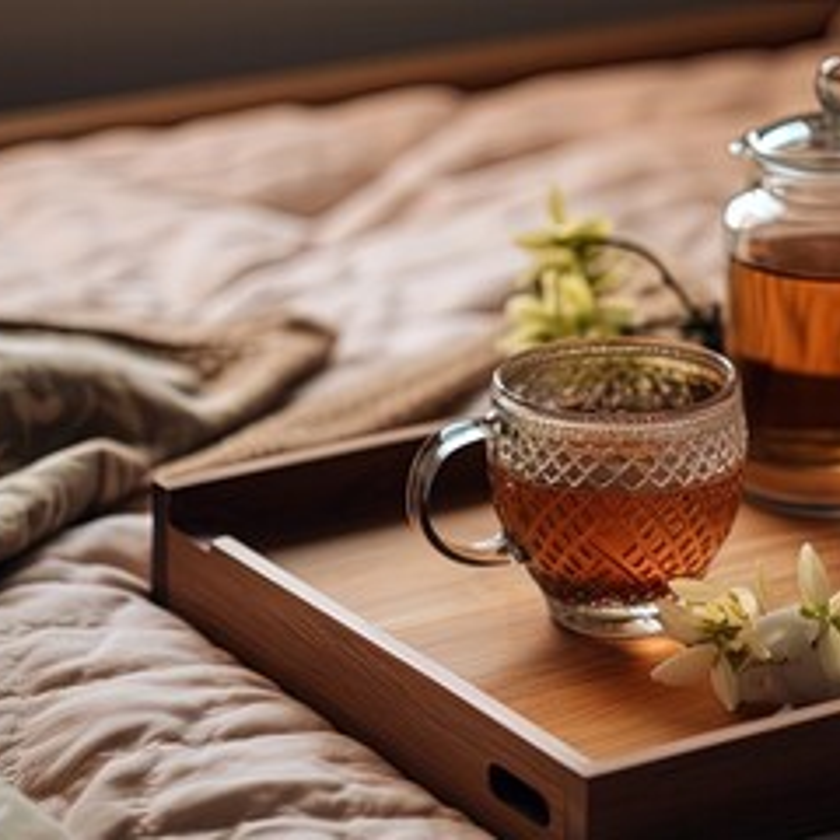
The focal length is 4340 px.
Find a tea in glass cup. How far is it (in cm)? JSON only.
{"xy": [600, 474], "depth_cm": 156.7}
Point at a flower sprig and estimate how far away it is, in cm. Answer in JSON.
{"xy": [799, 638], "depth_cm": 150.6}
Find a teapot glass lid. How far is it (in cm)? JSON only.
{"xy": [838, 127], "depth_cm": 169.8}
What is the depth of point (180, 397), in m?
1.893
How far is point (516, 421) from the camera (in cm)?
158.0
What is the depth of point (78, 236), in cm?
220.9
